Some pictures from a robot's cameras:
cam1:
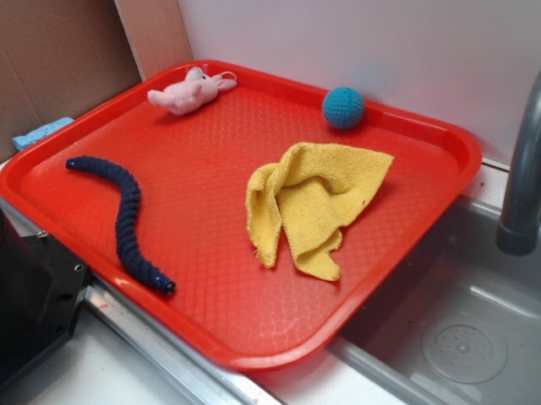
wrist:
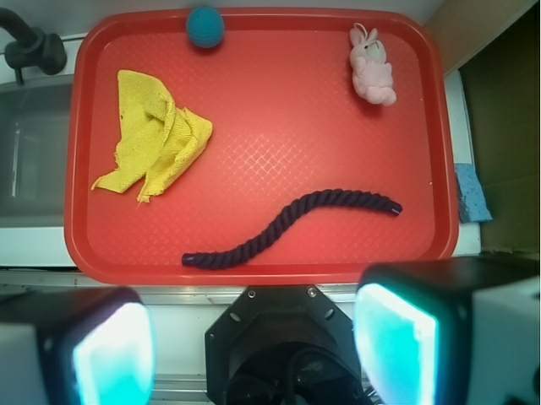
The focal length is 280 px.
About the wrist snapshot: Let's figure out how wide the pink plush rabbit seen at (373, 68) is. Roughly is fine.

4 centimeters

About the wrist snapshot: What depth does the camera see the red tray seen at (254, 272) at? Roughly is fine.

27 centimeters

